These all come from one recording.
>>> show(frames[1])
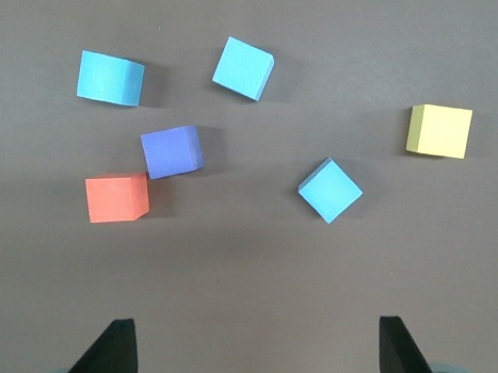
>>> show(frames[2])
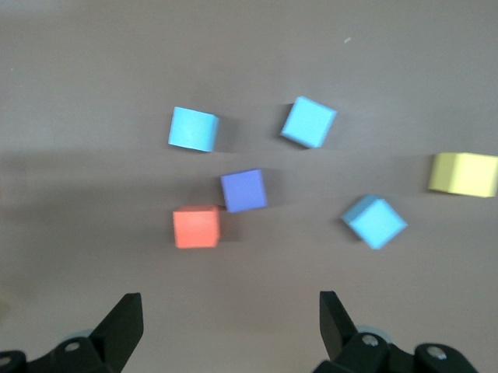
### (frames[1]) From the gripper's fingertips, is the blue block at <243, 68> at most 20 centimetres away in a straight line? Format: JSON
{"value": false}

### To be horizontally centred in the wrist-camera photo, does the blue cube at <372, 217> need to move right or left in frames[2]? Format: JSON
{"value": "left"}

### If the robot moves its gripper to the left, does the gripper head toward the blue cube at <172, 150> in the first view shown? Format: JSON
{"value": true}

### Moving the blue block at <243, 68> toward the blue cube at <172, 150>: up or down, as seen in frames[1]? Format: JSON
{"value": "down"}

